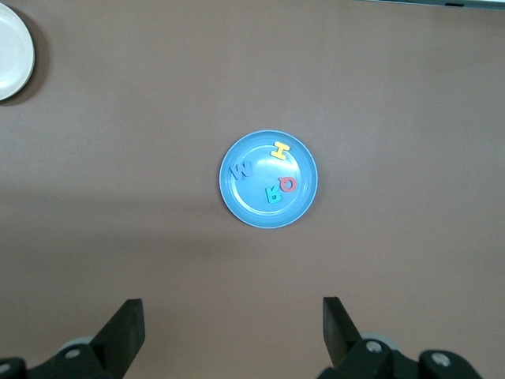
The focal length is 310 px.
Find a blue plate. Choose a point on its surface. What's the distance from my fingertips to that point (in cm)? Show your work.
Where the fingertips would meet: at (234, 302), depth ≈ 16.4 cm
Blue plate: at (269, 171), depth ≈ 62.9 cm
Ahead = object depth − fingertip depth = 62.9 − 16.4 = 46.5 cm
Right of the fingertips ≈ 4.2 cm
Down from the fingertips ≈ -9.9 cm
Straight-line distance = √(ahead² + right² + down²) = √(46.5² + 4.2² + (-9.9)²) = 47.7 cm
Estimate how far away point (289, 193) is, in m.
0.63
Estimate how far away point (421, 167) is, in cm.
63.3
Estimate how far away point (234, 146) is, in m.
0.60
